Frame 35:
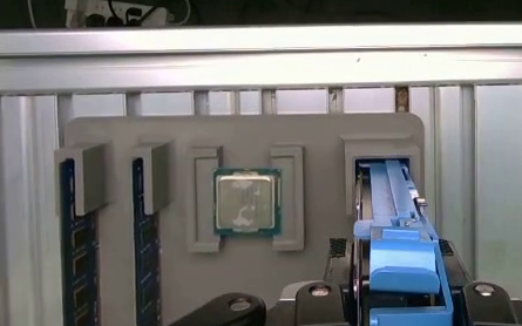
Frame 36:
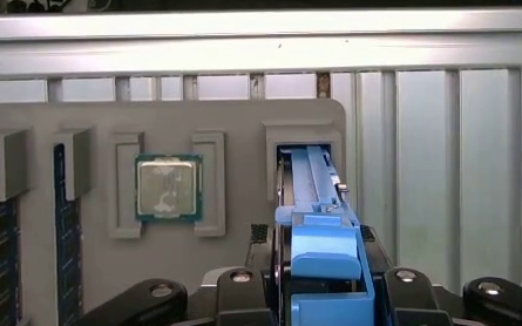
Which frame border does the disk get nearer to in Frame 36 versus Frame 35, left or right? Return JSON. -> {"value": "left"}
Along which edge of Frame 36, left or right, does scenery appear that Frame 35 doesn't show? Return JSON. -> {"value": "right"}
